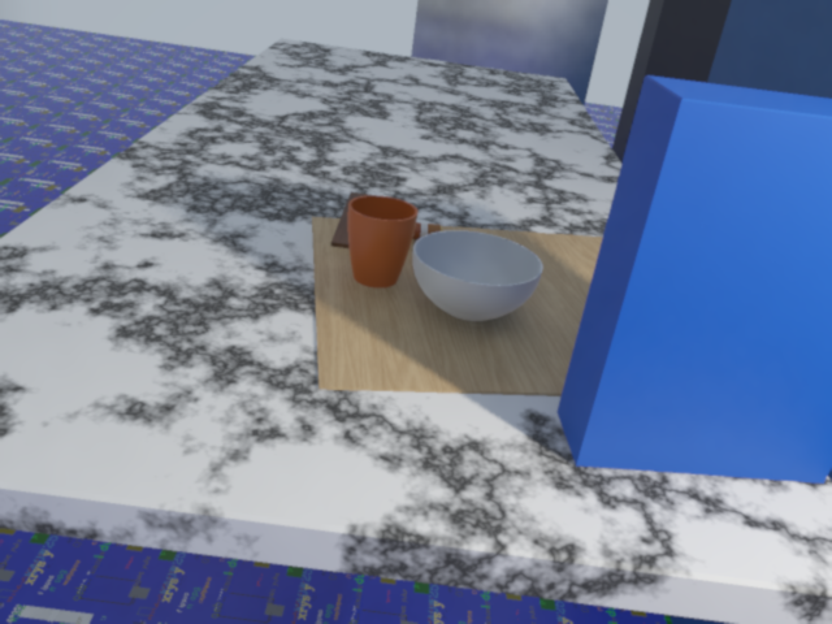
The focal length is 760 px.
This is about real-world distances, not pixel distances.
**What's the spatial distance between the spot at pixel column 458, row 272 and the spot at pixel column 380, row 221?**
around 7.9cm

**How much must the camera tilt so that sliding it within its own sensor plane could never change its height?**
around 62 deg

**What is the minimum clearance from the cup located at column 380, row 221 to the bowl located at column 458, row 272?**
around 0.6cm

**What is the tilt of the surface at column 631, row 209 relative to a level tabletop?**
around 90 deg

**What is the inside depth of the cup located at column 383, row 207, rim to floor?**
around 5.2cm

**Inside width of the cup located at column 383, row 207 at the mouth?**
around 4.5cm

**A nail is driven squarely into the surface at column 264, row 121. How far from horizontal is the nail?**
around 90 deg

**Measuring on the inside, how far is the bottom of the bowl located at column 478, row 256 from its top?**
around 3.4cm

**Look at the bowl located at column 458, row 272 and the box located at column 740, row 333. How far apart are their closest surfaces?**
around 8.0cm

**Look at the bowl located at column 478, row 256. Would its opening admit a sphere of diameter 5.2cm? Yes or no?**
yes

